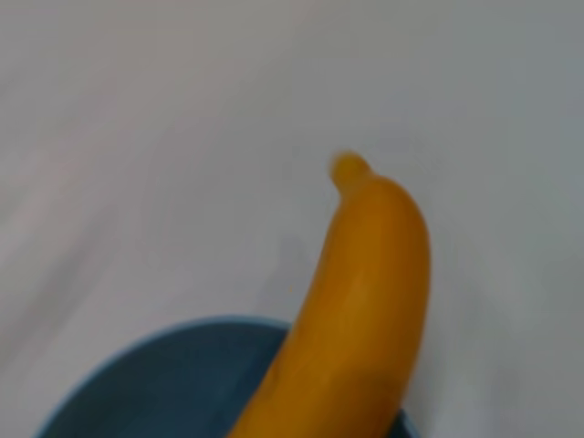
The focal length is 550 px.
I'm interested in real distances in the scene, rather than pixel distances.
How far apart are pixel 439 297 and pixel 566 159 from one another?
107 mm

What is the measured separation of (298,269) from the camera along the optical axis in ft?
0.955

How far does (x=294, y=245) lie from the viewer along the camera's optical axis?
11.78 inches

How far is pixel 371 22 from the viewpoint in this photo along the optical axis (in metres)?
0.380

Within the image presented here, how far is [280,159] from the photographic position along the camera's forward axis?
1.087 feet

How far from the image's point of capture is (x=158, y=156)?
34.8 cm

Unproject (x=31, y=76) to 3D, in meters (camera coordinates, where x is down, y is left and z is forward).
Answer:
(-0.105, 0.194, 0.407)

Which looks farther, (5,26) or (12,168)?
(5,26)

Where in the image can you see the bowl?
(164,383)

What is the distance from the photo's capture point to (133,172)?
1.129ft

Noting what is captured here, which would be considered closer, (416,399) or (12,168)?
(416,399)

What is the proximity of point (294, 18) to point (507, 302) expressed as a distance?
0.808 feet

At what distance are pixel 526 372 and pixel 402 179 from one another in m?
0.118

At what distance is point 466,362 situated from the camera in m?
0.254

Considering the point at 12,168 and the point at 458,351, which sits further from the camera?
the point at 12,168

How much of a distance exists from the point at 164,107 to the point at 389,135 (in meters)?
0.151

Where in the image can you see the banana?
[365, 309]

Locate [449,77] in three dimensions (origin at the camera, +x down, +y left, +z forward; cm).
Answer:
(-8.9, -9.3, 34.4)

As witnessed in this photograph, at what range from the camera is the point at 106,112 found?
37.5cm
